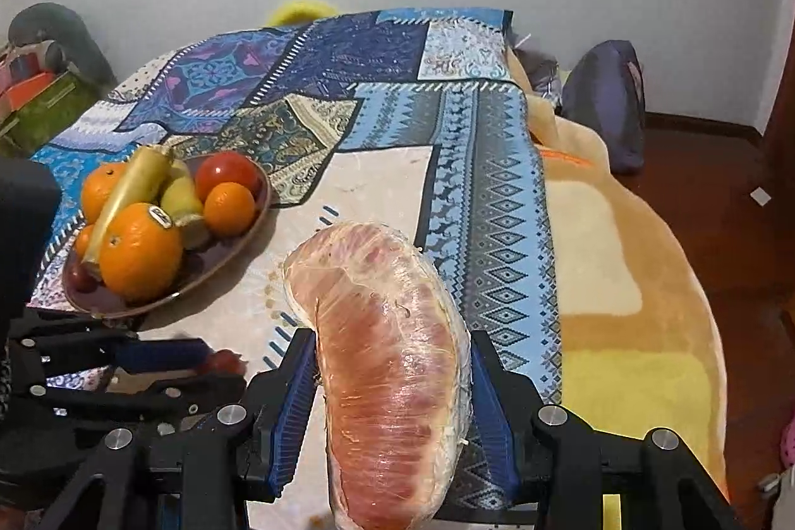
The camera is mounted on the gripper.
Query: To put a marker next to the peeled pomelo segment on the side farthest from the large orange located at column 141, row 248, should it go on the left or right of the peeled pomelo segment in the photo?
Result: right
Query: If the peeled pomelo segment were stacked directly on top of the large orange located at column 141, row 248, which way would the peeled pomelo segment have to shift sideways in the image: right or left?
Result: left
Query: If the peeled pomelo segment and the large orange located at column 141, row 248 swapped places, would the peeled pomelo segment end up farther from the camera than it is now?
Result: yes
